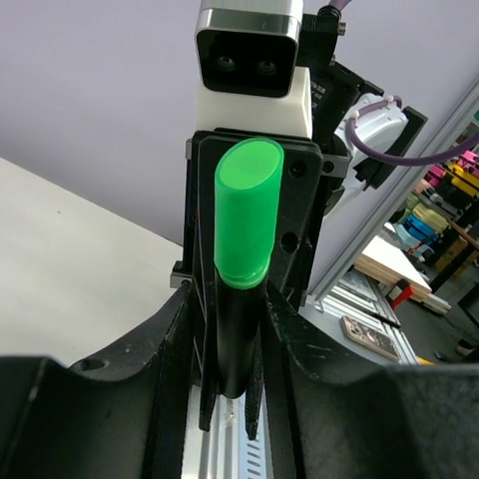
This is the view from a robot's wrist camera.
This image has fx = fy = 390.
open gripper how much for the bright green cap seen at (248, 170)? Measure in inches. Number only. 0.7
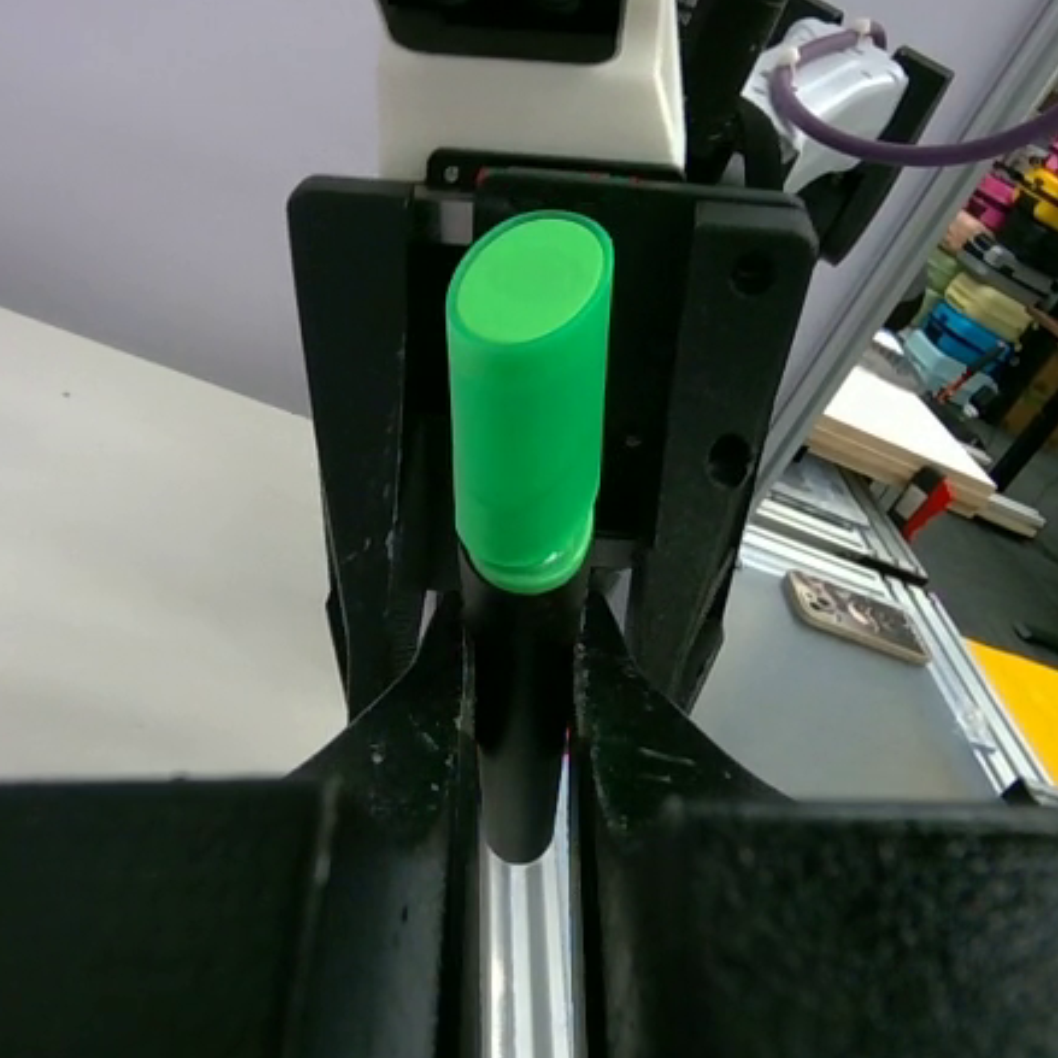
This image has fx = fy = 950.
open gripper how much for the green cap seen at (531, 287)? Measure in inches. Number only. 0.6
